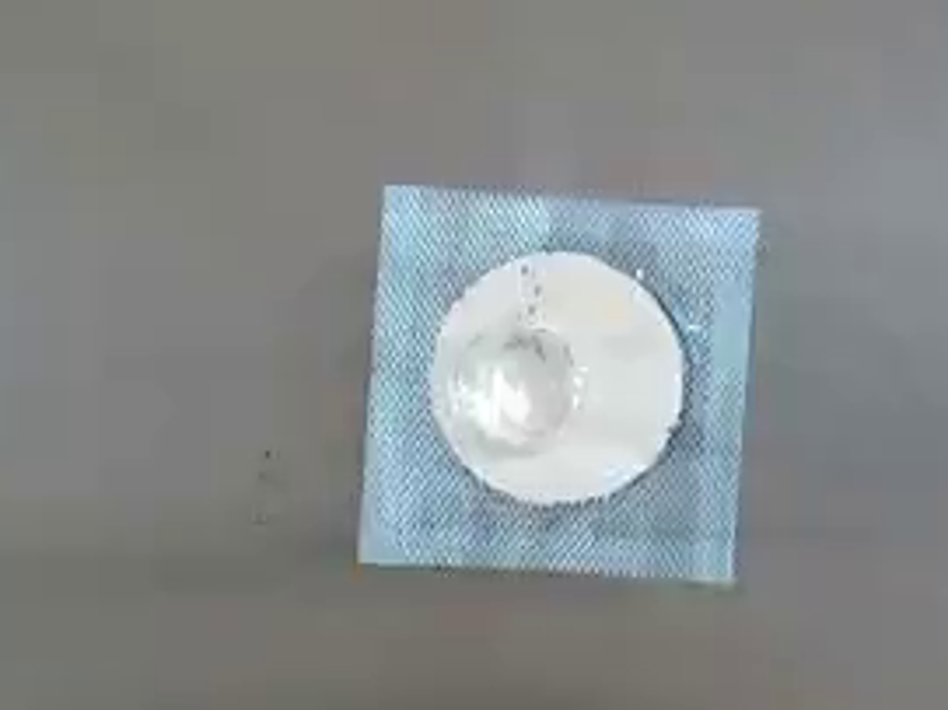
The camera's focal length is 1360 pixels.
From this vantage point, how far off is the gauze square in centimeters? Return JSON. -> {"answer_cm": 45.6}
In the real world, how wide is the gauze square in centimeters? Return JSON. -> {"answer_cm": 12.5}
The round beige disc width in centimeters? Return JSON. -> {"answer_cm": 8.2}
